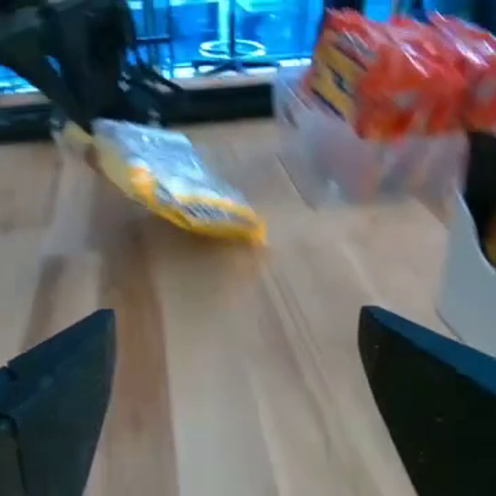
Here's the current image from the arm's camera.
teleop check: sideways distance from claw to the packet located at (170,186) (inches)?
Left: 1.1 in.
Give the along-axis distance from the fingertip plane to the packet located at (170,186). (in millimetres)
Roughly 168 mm.
